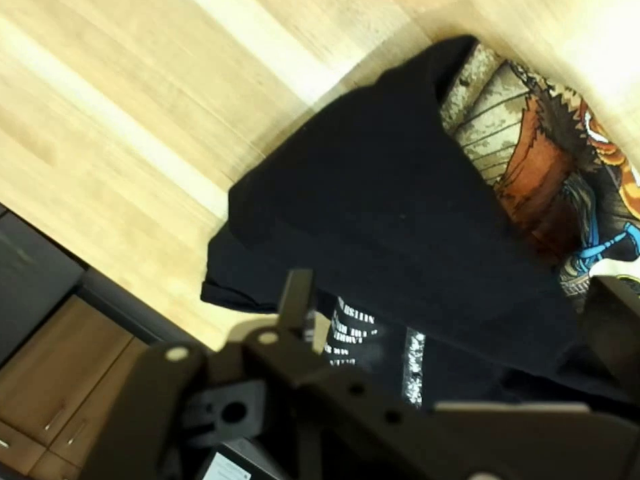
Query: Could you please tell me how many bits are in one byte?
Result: Eight bits
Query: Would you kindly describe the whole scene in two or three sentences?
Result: A piece of black fabric, apparently a shirt, lies folded over on a pale striped wooden surface, with a colorful print in orange, brown and blue showing at the right. Dark gripper parts fill the bottom of the view, with white printed text and a whitish patch on black material just above them. At the lower left, beyond the edge of the surface, there are brown wooden cabinet fronts with metal handles.
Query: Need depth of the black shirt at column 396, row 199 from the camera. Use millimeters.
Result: Maybe 254 mm.
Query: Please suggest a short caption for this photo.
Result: Black printed garment on a wooden surface
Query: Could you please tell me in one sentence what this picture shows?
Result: It shows a black garment with a colorful printed design lying crumpled on a light wooden surface, seen from a camera mounted on a gripper.
